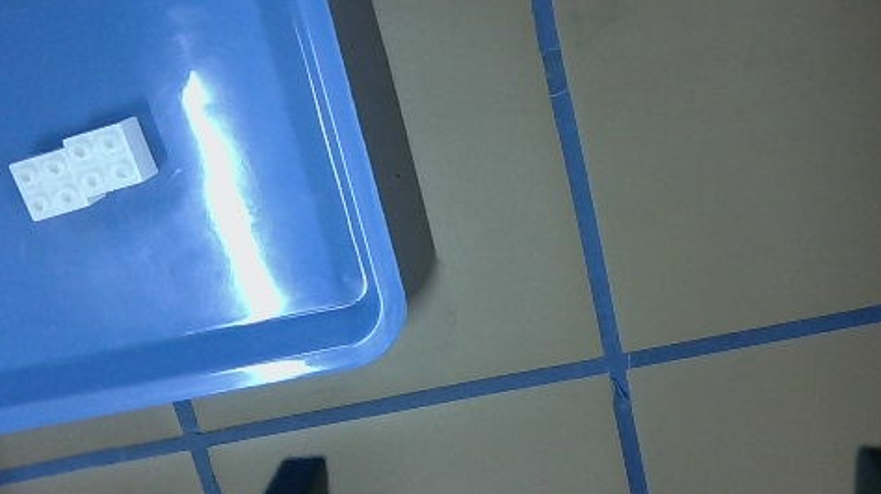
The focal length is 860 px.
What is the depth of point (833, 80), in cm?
44.1
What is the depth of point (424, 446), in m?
0.499
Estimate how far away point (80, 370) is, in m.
0.480
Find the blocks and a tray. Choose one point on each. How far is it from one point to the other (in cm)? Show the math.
Blocks: at (88, 168), depth ≈ 43.8 cm
Tray: at (365, 234), depth ≈ 43.4 cm
Difference across the image ≈ 14.5 cm
Depth difference = 43.8 - 43.4 = 0.4 cm
Total distance = √(difference across the image² + depth difference²) = √(14.5² + 0.4²) = 14.5 cm
